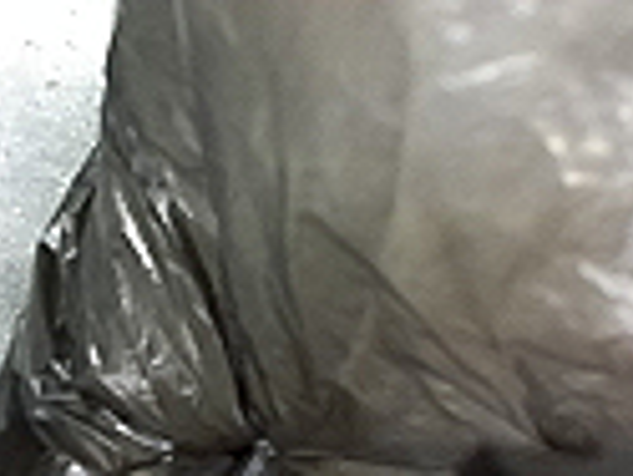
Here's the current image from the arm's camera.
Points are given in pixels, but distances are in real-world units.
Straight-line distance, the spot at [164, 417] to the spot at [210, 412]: 1.4 cm.
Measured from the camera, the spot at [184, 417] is 14.2 cm away.
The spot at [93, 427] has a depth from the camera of 14.7 cm.
